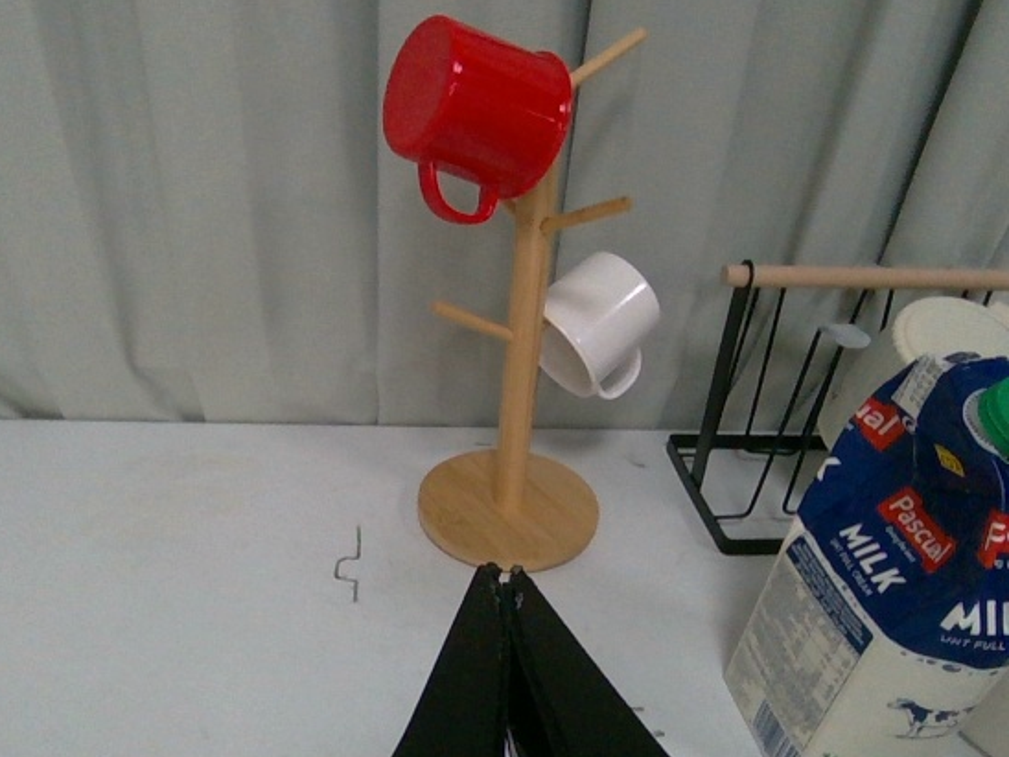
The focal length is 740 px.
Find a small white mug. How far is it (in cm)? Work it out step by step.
Position in the image: (601, 312)
Opposite edges: (572, 391), (620, 258)
Apparent size = √((620 − 572)² + (391 − 258)²) = 141 px
Actual size ≈ 9.1 cm
Distance from the camera = focal length × actual size ÷ apparent size = 740 × 9.1 ÷ 141 = 47.8 cm
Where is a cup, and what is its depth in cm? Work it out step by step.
Position in the image: (475, 102)
Opposite edges: (439, 215), (500, 39)
Apparent size = √((500 − 439)² + (215 − 39)²) = 186 px
Actual size ≈ 8.4 cm
Distance from the camera = focal length × actual size ÷ apparent size = 740 × 8.4 ÷ 186 = 33.4 cm
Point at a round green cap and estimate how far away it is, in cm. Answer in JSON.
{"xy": [995, 400], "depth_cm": 26.1}
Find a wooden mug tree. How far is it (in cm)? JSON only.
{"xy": [503, 505], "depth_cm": 50.9}
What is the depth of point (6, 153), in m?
0.466
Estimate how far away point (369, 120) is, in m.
0.466
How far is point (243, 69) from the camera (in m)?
0.441
